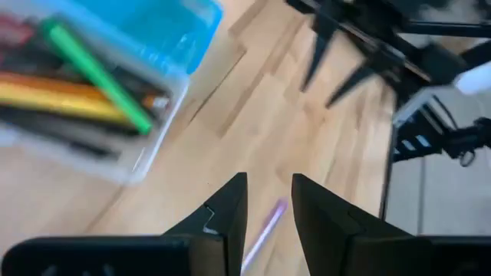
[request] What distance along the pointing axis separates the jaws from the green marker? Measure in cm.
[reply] 15.4 cm
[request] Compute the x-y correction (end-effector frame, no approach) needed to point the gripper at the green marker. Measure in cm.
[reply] 15.9 cm left / 3.9 cm up
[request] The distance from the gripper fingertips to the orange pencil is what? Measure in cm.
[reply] 22.2 cm
